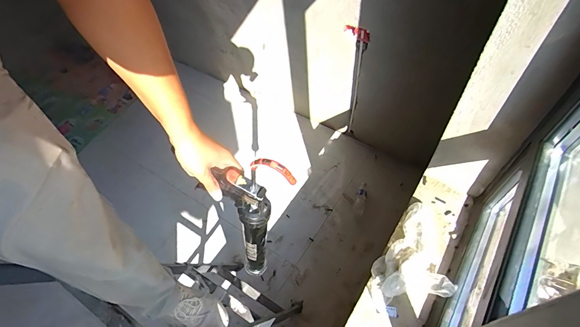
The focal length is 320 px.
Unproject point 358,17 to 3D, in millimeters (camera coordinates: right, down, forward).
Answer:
(347, -742, 1622)

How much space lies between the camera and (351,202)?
200.2 centimetres

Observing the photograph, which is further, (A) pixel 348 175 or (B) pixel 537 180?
(A) pixel 348 175

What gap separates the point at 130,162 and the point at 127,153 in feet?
0.269

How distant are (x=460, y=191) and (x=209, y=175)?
1024 mm

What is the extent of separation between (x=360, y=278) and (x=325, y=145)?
962mm

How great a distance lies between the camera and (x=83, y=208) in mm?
489

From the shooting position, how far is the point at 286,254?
6.226 feet

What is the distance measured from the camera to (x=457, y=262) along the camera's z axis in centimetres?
105.2

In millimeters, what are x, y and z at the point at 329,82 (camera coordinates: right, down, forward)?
(255, -526, 2074)

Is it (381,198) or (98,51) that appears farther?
(381,198)

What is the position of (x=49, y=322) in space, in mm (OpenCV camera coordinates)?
(-1313, 868, 1741)

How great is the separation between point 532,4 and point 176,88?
0.755 meters

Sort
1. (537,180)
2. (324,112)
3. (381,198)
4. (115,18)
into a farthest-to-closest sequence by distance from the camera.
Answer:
(324,112) > (381,198) > (537,180) > (115,18)

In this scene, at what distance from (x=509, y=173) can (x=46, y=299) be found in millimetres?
2321

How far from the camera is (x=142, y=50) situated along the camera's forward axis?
16.48 inches

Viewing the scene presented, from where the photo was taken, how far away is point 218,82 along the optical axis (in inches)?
107.15

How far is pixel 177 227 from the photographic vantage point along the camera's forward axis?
6.680 ft

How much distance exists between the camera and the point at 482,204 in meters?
1.130

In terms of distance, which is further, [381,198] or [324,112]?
[324,112]

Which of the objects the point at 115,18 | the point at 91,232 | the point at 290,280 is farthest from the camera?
the point at 290,280

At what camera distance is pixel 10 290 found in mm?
1758

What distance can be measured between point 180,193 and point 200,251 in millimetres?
531
